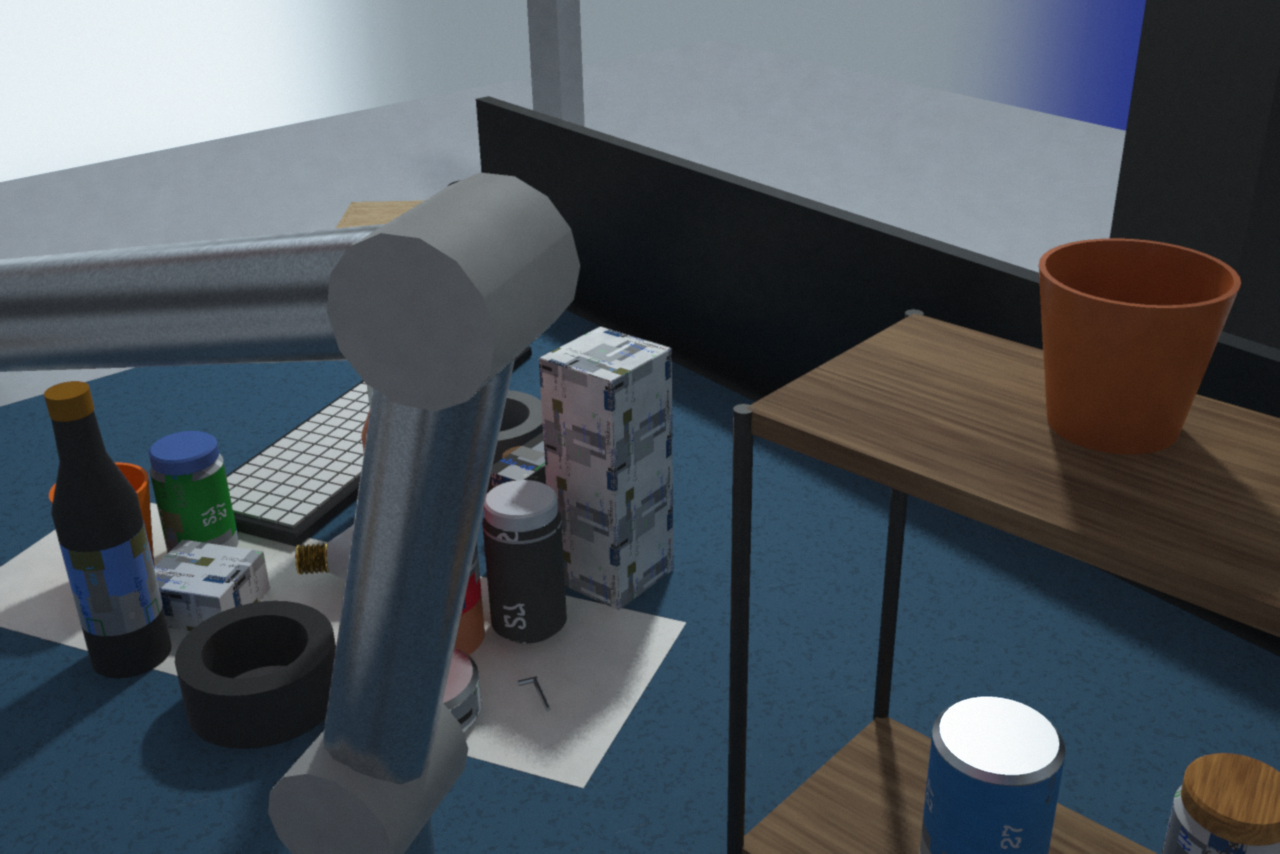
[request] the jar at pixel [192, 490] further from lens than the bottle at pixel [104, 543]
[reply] yes
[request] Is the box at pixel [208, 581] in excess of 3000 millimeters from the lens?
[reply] no
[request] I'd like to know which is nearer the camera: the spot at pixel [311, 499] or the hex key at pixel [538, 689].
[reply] the hex key at pixel [538, 689]
